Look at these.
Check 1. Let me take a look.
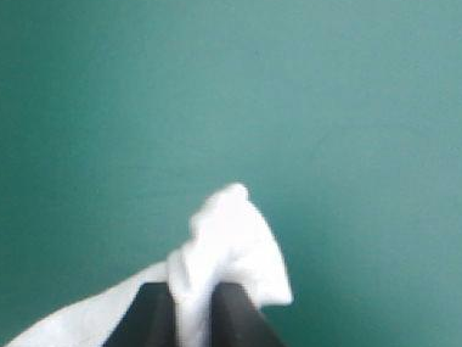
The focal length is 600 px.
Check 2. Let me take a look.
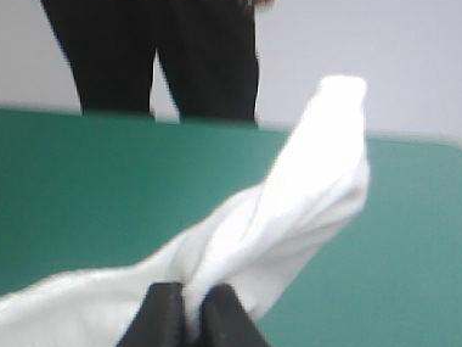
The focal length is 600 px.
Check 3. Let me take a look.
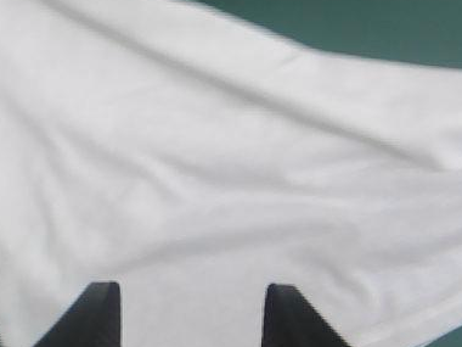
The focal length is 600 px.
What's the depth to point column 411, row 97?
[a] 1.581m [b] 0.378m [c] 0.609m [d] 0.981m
b
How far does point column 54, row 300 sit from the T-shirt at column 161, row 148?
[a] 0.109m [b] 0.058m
a
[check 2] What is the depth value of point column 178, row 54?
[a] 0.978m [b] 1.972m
a
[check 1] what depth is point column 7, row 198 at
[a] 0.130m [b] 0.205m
b
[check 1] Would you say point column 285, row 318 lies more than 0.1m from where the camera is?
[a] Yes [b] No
a
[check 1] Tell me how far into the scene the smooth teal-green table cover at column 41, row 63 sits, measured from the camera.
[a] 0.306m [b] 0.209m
b
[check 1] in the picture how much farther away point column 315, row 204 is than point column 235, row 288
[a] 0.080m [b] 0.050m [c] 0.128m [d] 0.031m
a
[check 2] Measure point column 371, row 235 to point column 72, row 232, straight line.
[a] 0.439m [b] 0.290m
b
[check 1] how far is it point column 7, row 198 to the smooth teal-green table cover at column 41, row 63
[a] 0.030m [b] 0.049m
b
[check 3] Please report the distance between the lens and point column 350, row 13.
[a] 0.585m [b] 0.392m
b
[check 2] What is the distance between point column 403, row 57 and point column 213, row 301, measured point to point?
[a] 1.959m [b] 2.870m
a
